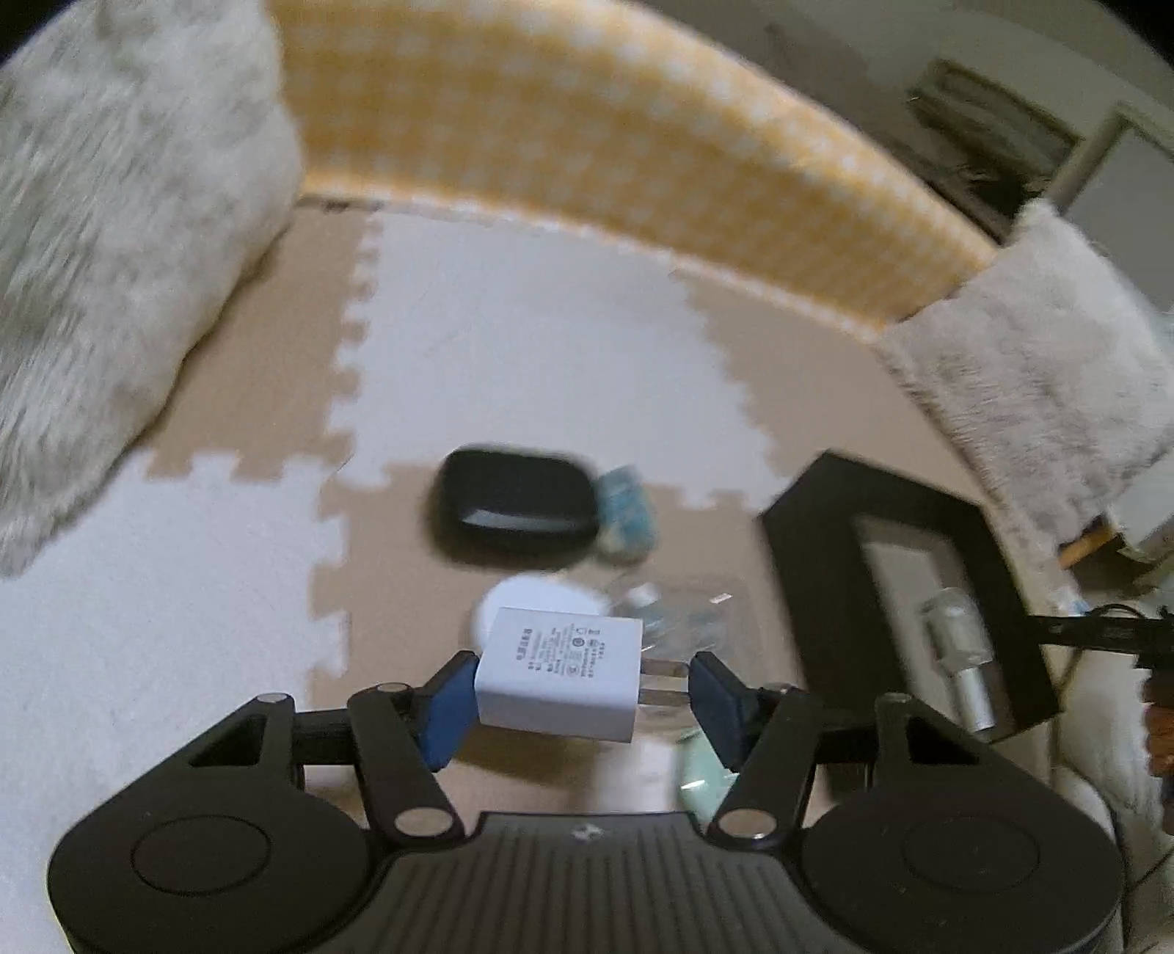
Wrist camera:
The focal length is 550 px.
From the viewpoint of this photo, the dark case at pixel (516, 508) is 22.7 cm away.
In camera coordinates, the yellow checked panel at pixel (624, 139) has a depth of 35.9 cm.
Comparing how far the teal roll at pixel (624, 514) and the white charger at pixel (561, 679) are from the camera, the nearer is the white charger.
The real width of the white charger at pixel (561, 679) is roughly 4.2 cm.
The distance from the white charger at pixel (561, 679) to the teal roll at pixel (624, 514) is 12.1 cm.
